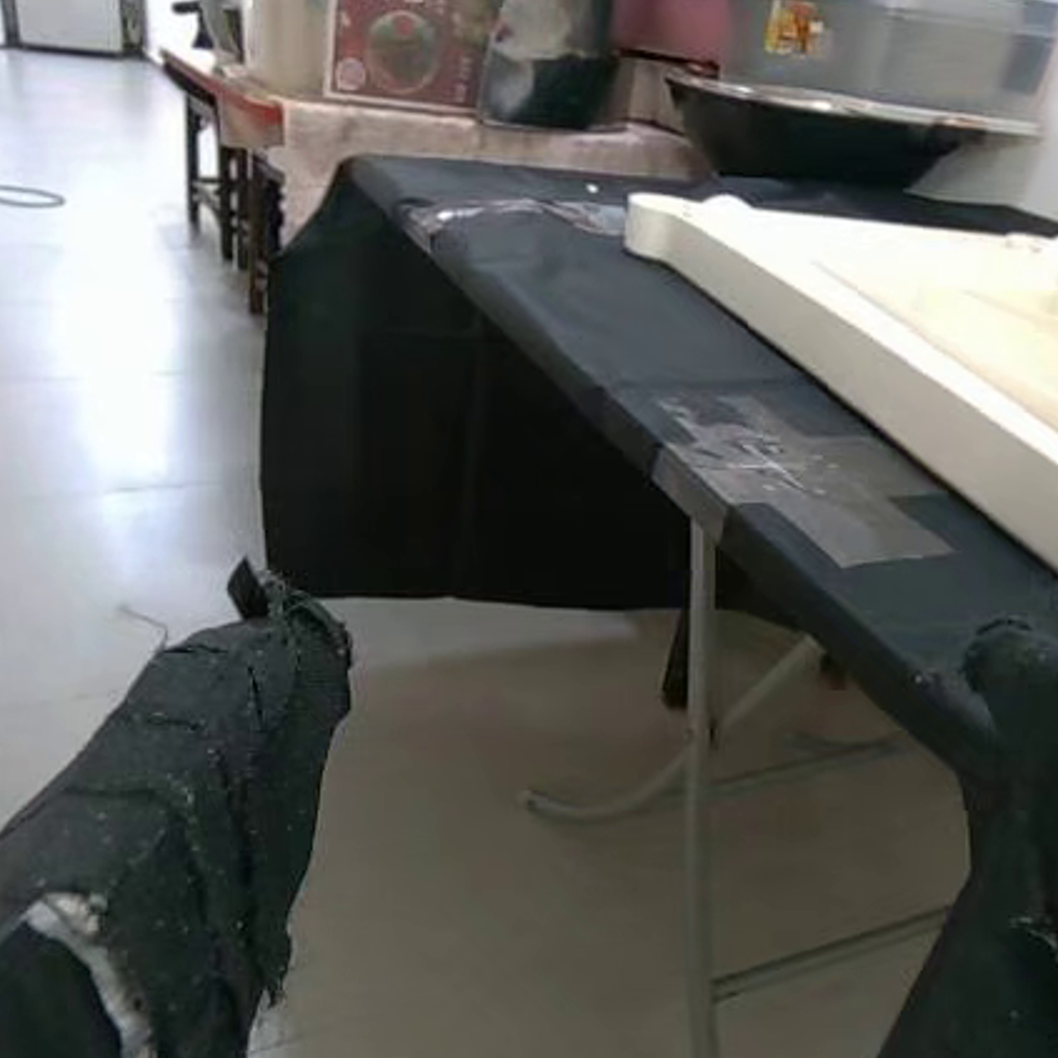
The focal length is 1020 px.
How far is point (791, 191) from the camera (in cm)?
106.9
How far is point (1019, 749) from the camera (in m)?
0.096
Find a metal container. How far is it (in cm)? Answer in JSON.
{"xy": [891, 33], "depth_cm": 108.4}
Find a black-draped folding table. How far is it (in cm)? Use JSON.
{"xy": [539, 331], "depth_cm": 57.2}
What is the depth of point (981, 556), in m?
0.397
